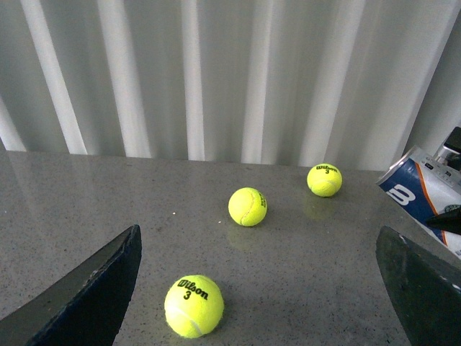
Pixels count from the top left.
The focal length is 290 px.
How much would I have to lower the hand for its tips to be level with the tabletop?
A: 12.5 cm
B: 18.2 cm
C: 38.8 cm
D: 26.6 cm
D
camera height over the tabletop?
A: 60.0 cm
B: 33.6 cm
B
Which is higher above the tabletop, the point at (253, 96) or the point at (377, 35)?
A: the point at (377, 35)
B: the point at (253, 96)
A
